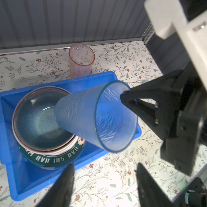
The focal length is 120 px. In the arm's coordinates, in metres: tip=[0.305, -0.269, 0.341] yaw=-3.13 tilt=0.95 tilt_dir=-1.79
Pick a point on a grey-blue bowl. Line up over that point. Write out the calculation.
Grey-blue bowl: at (35, 118)
Where the gripper would land: (71, 165)
Error right in the picture ≈ -0.113 m
Error up in the picture ≈ 0.105 m
Picture right, in the arm's axes = (cos(yaw), sin(yaw)) = (cos(-3.13), sin(-3.13)) = (-1.000, -0.012)
Picture up, in the arm's axes = (-sin(yaw), cos(yaw)) = (0.012, -1.000)
Move = error right * picture right + error up * picture up = -0.113 * (-1.000, -0.012) + 0.105 * (0.012, -1.000) = (0.114, -0.104) m
New position = tip + move = (0.305, -0.269) + (0.114, -0.104) = (0.419, -0.373) m
Distance to move = sqrt(0.114^2 + (-0.104)^2) = 0.154 m
Lined up to begin with (within 0.02 m)? 0.154 >= 0.02, so no
